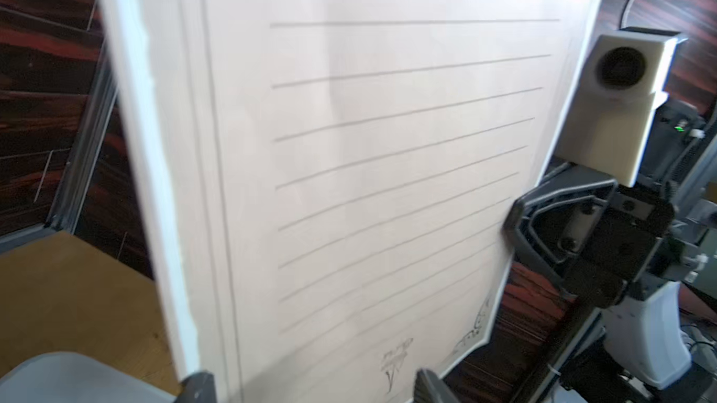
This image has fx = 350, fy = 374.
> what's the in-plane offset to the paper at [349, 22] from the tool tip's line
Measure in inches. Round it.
right: 0 / up: 3
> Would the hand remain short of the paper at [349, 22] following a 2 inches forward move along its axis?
No.
